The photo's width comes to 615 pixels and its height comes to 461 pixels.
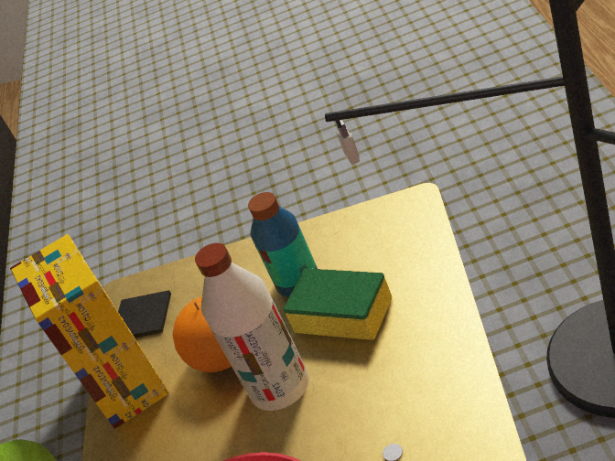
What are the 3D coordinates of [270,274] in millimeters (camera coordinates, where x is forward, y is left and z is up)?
(1073, 40, -48)

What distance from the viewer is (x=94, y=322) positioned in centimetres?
94.6

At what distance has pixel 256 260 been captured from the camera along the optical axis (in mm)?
1147

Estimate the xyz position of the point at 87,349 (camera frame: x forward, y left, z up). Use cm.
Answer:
(95.6, 21.2, -11.5)

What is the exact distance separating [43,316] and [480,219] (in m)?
0.472

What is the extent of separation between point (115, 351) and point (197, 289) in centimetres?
18.7

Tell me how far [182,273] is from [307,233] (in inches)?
6.13

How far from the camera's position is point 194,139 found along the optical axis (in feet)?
4.559

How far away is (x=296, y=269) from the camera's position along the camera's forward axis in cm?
105.7

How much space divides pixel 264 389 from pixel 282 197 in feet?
1.110

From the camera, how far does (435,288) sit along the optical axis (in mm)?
1021

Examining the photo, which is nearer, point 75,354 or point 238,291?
point 238,291

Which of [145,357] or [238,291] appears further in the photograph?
[145,357]

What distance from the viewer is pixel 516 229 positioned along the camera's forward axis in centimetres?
105.0

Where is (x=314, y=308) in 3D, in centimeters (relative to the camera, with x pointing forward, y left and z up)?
(100.1, -0.7, -7.9)

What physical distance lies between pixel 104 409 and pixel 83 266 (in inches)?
6.07

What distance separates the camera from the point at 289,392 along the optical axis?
3.143ft

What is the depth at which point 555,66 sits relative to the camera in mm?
1247

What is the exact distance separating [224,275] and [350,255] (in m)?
0.254

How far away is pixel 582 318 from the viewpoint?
2.996 feet
